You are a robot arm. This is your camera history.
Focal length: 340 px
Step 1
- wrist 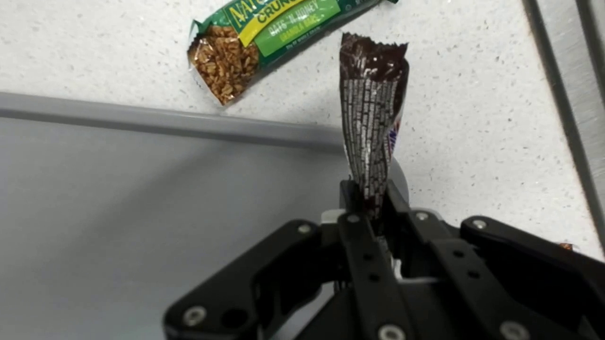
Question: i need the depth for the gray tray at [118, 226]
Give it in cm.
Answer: ~27.1 centimeters

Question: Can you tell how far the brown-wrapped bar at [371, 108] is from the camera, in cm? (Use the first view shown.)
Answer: ~13.7 centimeters

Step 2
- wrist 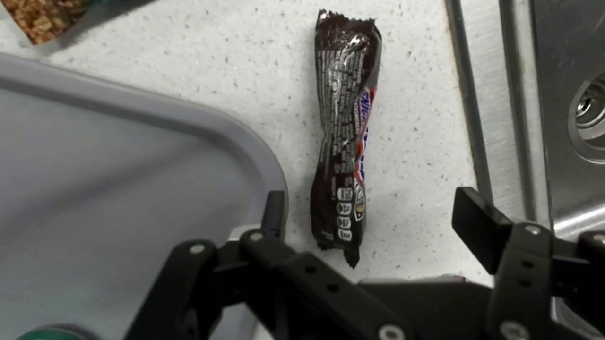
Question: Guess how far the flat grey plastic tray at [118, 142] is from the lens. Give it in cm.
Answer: ~18.7 centimeters

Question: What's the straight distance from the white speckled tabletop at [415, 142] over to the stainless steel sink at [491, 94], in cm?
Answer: ~5.1 centimeters

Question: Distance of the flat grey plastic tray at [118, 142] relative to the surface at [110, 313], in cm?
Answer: ~11.6 centimeters

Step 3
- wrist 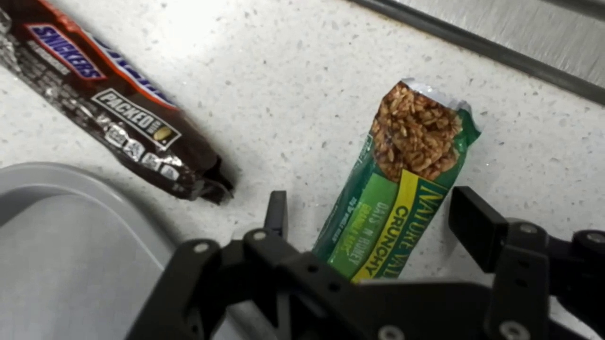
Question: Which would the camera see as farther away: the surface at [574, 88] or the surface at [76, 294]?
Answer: the surface at [76, 294]

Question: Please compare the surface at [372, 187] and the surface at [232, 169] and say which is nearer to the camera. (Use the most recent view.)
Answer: the surface at [372, 187]

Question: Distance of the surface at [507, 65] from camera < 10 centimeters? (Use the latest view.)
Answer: no

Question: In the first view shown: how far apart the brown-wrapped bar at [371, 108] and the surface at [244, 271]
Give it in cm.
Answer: ~7.9 centimeters

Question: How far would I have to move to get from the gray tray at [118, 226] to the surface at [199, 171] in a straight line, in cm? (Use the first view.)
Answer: ~8.2 centimeters

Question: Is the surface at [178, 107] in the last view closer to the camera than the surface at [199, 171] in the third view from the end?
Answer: yes

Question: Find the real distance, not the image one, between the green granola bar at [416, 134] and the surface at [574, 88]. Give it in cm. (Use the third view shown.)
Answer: ~8.2 centimeters

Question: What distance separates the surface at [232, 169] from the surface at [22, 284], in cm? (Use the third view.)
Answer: ~13.7 centimeters

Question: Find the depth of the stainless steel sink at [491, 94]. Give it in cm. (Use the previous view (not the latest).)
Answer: ~20.1 centimeters

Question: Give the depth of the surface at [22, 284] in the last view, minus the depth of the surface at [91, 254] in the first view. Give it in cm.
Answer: -8.8 centimeters

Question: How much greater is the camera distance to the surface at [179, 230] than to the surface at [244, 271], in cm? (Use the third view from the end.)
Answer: ~17.4 centimeters

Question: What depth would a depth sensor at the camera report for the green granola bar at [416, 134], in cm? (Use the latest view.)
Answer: ~14.6 centimeters

